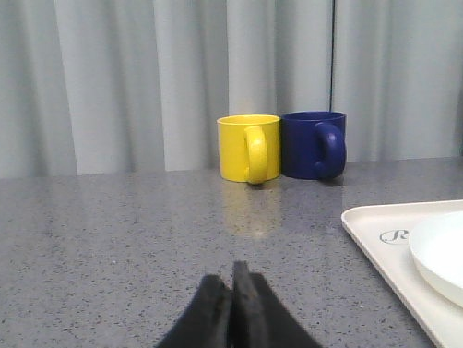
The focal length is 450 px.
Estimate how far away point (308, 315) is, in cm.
30.1
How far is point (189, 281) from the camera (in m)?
0.354
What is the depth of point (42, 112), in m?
0.693
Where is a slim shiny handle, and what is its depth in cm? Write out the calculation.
Pixel: (255, 136)
Opposite edges: (256, 126), (257, 183)
Size in the image = √((257 - 256)² + (183 - 126)²) = 57 px
Real size ≈ 7.3 cm
Distance from the camera = focal length · real size / size in the image = 450 · 7.3 / 57 = 57.6 cm
